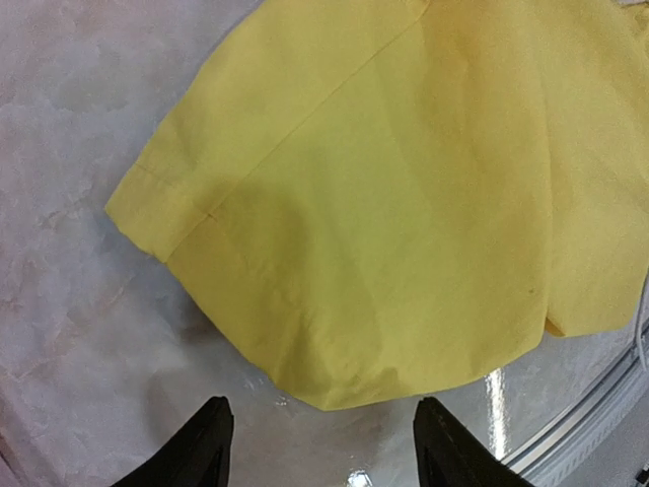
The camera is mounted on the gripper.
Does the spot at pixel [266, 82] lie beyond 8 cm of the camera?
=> Yes
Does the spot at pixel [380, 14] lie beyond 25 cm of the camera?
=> No
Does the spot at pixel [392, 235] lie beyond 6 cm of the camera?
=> Yes
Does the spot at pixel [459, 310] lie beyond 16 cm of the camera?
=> No
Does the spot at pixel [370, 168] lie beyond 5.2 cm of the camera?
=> Yes
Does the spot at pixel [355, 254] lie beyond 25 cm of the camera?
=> No
